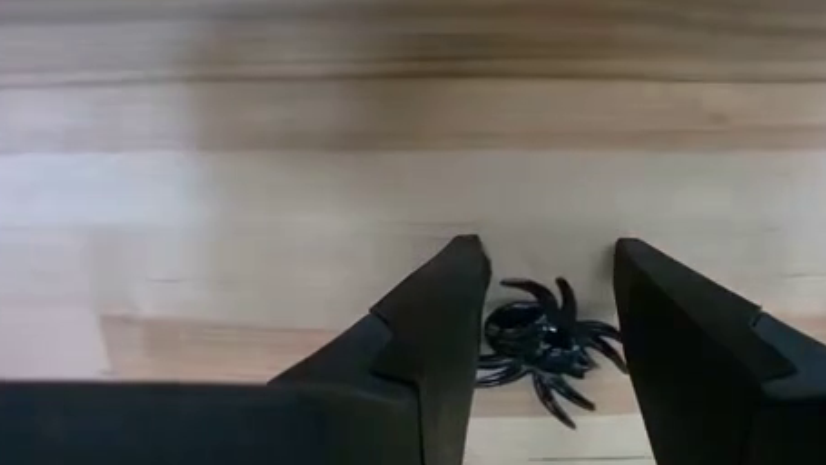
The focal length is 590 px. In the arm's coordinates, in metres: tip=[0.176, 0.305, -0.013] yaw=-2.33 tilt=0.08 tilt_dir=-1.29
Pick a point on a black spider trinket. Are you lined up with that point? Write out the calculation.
Black spider trinket: at (541, 346)
Going straight down, the gripper lands at: (557, 269)
Offset right in the image ≈ -0.004 m
Offset up in the image ≈ -0.013 m
Image right, in the arm's axes = (cos(yaw), sin(yaw)) = (cos(-2.33), sin(-2.33)) = (-0.688, -0.725)
Image up, in the arm's axes = (-sin(yaw), cos(yaw)) = (0.725, -0.688)
Move = offset right × image right + offset up × image up = -0.004 × (-0.688, -0.725) + (-0.013) × (0.725, -0.688) = (-0.007, 0.012) m
Target = tip + move = (0.176, 0.305) + (-0.007, 0.012) = (0.169, 0.317) m
Distance to move = √((-0.007)² + 0.012²) = 0.014 m
Lined up (within 0.02 m)? 0.014 < 0.02, so yes
